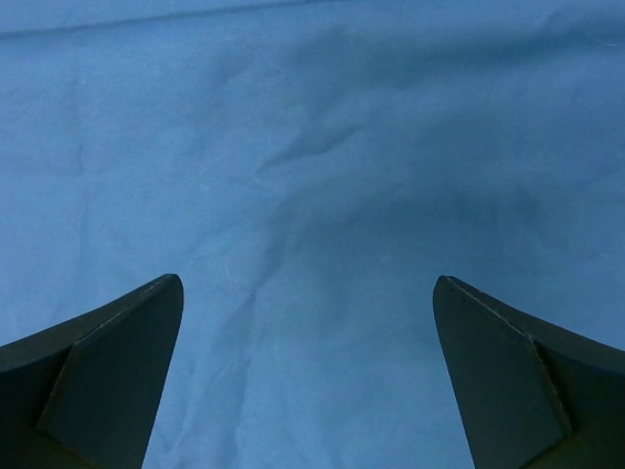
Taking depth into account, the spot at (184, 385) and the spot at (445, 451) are 16 cm apart.
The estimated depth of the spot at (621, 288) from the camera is 23 cm.
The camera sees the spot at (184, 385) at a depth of 26 cm.
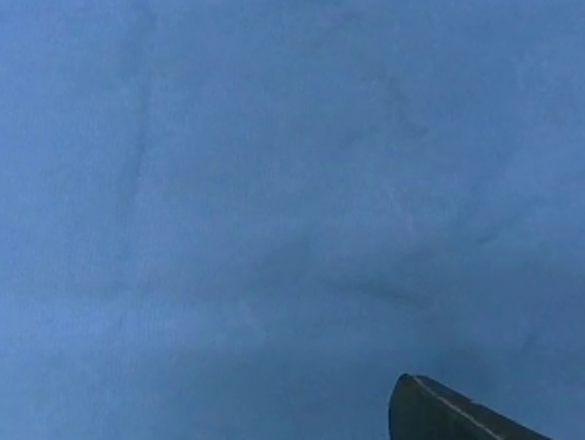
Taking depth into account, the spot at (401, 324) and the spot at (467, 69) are 9 cm apart.
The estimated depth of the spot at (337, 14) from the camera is 28 cm.
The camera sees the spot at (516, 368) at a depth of 29 cm.
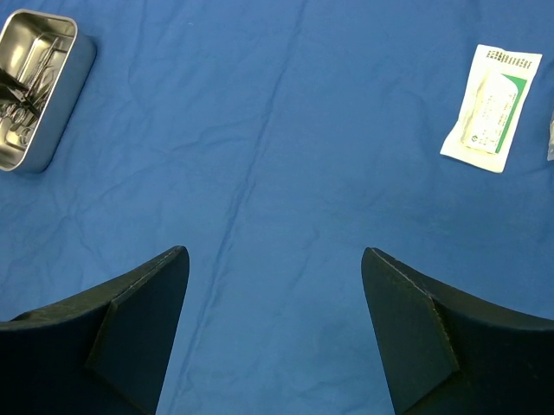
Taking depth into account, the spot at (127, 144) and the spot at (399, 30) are 37 cm apart.
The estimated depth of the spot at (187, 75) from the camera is 46 cm.
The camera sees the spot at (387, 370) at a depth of 11 cm.
